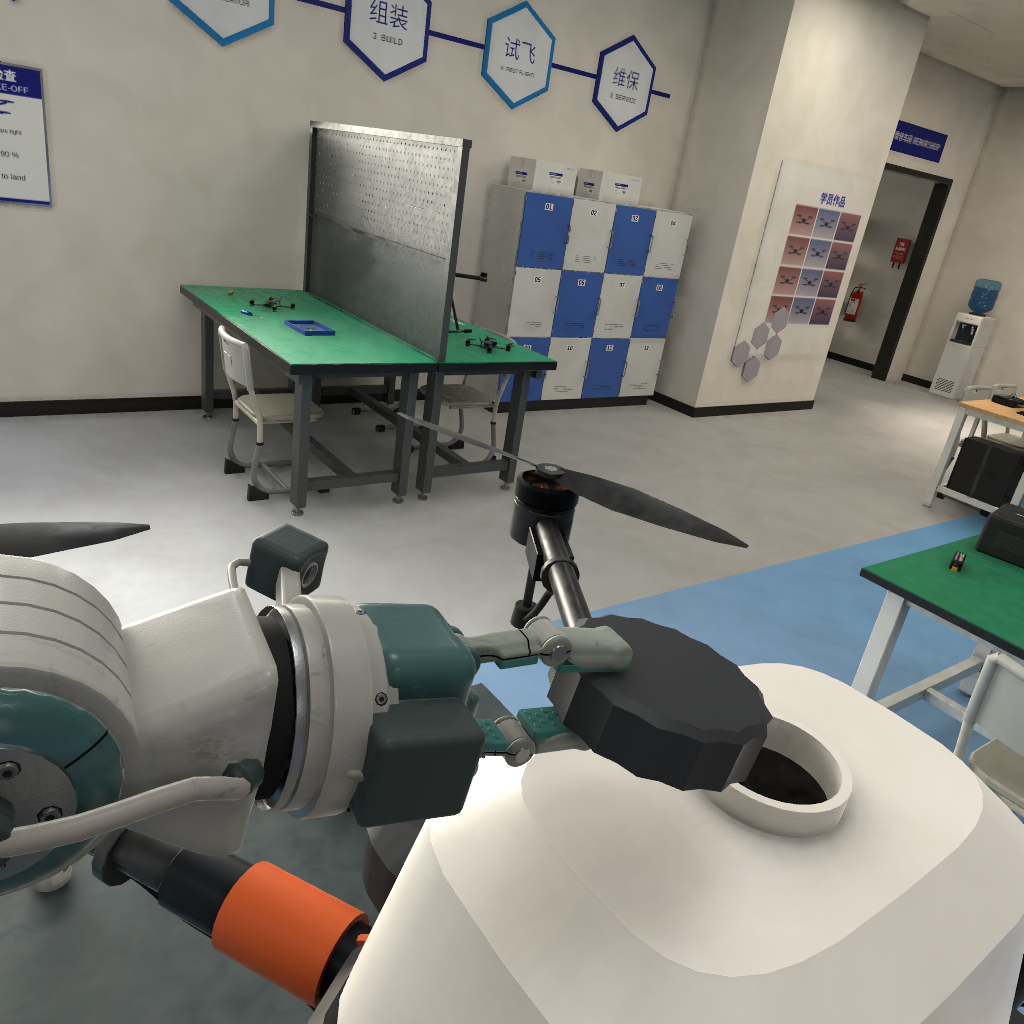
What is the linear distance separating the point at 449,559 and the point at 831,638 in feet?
5.845

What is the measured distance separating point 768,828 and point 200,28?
519.4 cm

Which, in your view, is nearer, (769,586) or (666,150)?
(769,586)

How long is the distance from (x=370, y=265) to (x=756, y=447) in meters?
3.416

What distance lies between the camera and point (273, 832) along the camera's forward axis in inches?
47.71

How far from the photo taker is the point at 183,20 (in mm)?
4295

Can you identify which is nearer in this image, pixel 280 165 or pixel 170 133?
pixel 170 133

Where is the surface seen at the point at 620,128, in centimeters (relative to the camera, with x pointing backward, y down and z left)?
(-617.5, -298.0, -84.3)

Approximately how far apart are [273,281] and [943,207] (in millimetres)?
7927

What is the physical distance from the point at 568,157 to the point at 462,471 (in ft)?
9.918

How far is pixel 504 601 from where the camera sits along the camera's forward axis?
3463 mm

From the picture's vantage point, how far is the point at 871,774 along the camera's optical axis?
433 millimetres

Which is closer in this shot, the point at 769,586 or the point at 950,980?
the point at 950,980

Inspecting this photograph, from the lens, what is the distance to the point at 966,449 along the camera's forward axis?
5.360 metres

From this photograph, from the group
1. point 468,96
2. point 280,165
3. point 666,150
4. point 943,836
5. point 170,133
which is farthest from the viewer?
point 666,150

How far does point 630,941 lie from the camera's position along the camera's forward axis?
31.7 cm

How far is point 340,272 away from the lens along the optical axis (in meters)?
4.773

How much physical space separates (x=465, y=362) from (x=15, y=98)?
2.636 metres

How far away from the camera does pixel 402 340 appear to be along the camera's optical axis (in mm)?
4252

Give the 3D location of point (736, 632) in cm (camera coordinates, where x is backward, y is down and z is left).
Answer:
(-351.5, 53.3, -99.3)

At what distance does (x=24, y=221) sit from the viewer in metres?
4.249

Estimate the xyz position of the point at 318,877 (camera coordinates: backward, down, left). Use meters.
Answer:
(-1.150, 0.529, 0.280)

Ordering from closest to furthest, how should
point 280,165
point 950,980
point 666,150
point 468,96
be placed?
point 950,980
point 280,165
point 468,96
point 666,150
